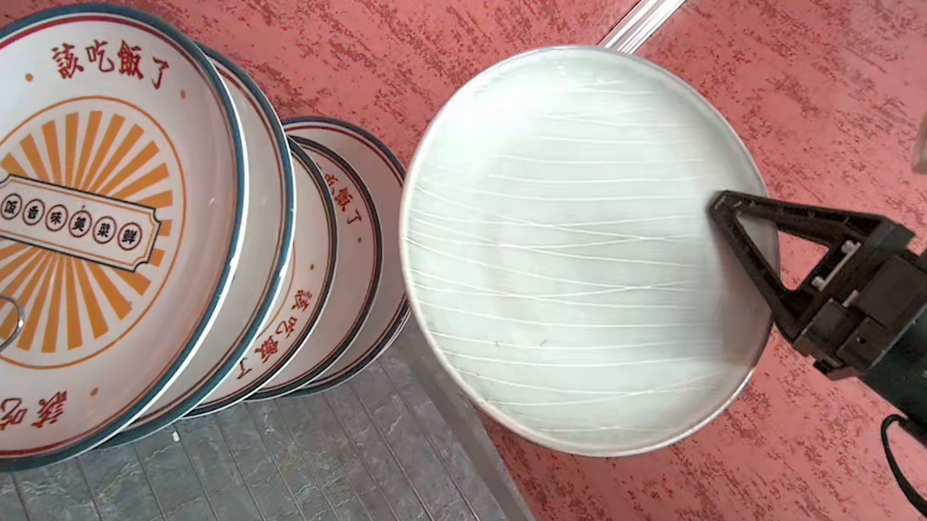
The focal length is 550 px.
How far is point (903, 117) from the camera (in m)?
0.669
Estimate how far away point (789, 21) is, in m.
0.752
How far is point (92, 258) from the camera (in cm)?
25.4
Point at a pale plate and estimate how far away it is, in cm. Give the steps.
Location: (594, 315)
Edge pixels: (575, 47), (593, 454)
Apparent span = √((593 − 575)² + (454 − 47)²) = 407 px
True span ≈ 20.2 cm
Depth = focal length × true span / apparent span = 550 × 20.2 / 407 = 27.3 cm
